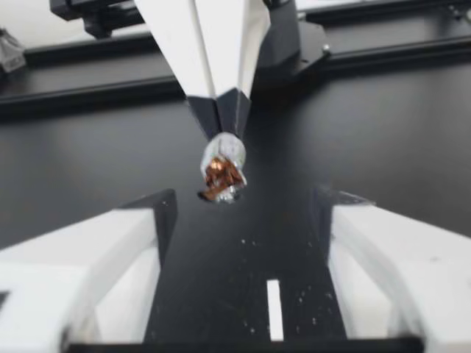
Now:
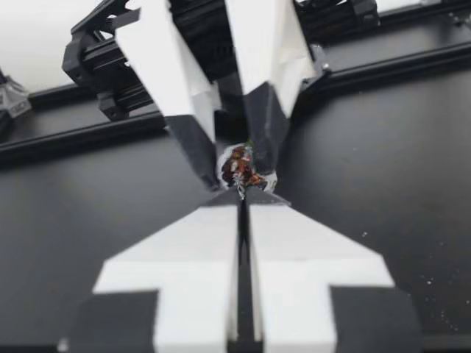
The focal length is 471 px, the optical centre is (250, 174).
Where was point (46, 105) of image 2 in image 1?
[42, 62]
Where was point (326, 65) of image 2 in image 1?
[326, 47]
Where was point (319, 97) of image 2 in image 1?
[316, 78]
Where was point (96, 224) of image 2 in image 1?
[89, 185]
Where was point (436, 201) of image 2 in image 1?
[421, 188]
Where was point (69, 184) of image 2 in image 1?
[63, 143]
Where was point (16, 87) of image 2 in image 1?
[12, 42]
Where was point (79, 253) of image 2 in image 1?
[72, 212]
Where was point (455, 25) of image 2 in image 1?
[455, 18]
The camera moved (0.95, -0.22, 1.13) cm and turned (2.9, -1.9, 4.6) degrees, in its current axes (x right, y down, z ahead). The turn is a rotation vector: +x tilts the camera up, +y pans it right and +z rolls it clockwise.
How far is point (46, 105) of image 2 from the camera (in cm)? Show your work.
Match in image 1: (42, 62)
Lens distortion: small
Without the rotation = (42, 62) rotated by (-2.9, 1.9, -4.6) degrees = (55, 104)
Parallax in x = 55 - 46 = 9 px, too small to triangulate
Depth by eye ≈ 80.3 cm
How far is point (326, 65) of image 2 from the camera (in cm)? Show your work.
Match in image 1: (326, 47)
Lens distortion: small
Without the rotation = (326, 47) rotated by (-2.9, 1.9, -4.6) degrees = (332, 65)
Parallax in x = 332 - 326 = 6 px, too small to triangulate
Depth by eye ≈ 62.0 cm
